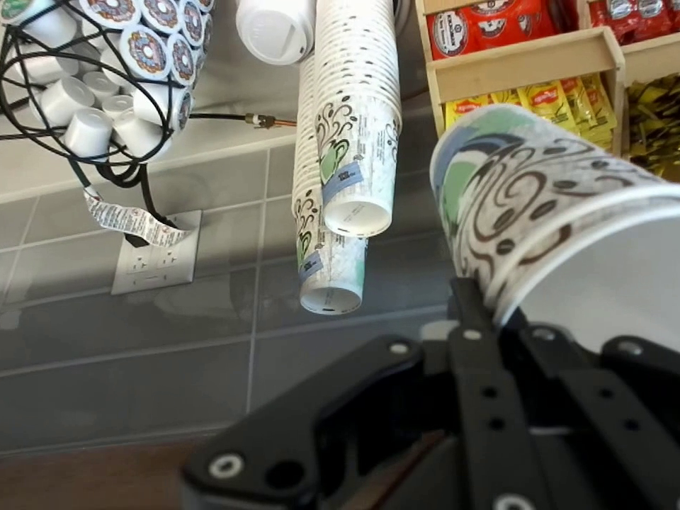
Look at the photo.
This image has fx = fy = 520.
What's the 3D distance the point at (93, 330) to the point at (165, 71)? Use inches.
Straight line: 15.1 inches.

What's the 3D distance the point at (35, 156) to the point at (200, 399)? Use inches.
Straight line: 21.7 inches.

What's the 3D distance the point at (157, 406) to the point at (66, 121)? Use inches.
Straight line: 13.3 inches.

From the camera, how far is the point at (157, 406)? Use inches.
25.1 inches, roughly.

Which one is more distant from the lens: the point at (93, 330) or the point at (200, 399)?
The point at (93, 330) is farther.

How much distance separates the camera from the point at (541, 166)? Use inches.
About 6.3 inches from the camera.

